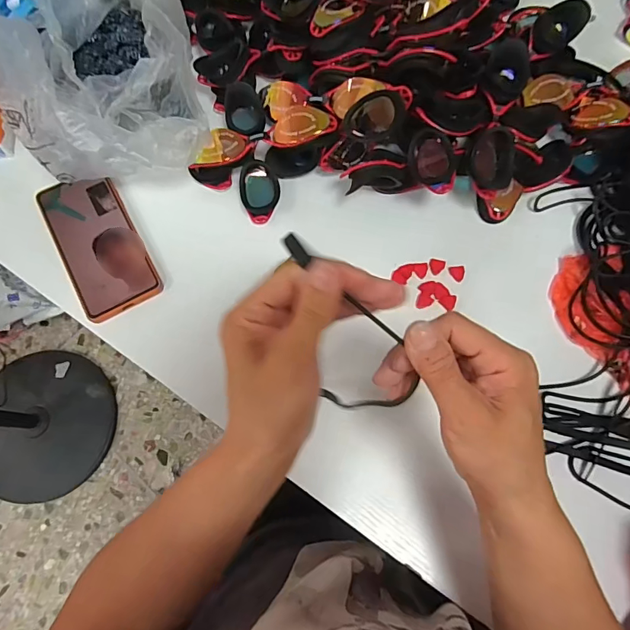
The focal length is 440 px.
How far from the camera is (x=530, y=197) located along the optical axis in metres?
0.478

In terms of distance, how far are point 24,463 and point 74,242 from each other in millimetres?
929

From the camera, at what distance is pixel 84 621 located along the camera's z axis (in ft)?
0.865

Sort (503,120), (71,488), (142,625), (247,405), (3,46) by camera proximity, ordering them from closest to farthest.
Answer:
(247,405) → (142,625) → (3,46) → (503,120) → (71,488)

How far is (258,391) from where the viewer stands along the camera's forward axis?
221 millimetres

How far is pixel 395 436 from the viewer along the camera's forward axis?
42.1 cm

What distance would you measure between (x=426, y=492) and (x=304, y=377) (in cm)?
24.0

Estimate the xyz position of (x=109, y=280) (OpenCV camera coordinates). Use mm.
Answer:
(-206, -36, 421)

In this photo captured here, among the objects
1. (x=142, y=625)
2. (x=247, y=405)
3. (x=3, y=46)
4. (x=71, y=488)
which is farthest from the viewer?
(x=71, y=488)

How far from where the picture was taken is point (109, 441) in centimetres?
111.1

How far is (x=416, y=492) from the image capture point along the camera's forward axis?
0.401 meters

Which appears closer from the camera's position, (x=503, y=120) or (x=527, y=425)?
(x=527, y=425)

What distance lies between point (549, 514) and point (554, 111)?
399 mm

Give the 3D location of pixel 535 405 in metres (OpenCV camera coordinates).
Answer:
(0.115, 0.047, 0.241)

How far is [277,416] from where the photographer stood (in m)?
0.225

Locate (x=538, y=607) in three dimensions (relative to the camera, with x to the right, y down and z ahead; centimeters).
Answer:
(12.8, 17.0, 26.9)

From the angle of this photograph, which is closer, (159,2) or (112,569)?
(112,569)

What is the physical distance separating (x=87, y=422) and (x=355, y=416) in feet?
3.106

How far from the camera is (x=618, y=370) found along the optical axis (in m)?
0.426

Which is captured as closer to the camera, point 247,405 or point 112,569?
point 247,405

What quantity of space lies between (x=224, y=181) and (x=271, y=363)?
31.0cm

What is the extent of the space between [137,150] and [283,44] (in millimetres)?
206

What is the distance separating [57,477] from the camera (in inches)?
42.55
